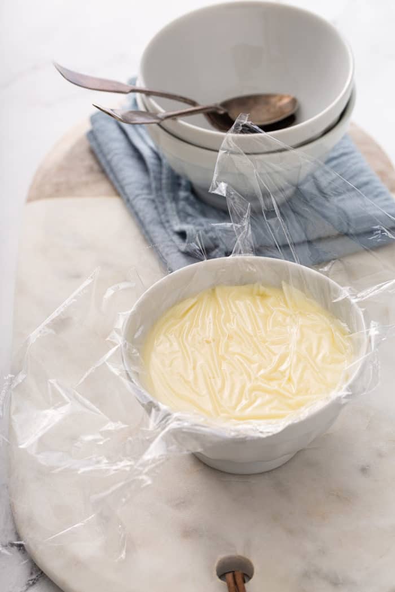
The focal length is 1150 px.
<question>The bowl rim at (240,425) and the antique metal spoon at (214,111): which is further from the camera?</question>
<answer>the antique metal spoon</answer>
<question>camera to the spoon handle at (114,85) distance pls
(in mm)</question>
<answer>780 mm</answer>
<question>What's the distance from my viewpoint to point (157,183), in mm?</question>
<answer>816 mm</answer>
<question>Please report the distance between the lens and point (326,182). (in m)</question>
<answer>0.728 m</answer>
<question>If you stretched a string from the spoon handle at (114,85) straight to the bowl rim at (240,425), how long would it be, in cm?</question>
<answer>28.5 cm</answer>
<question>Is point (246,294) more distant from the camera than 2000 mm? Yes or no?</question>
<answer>no</answer>
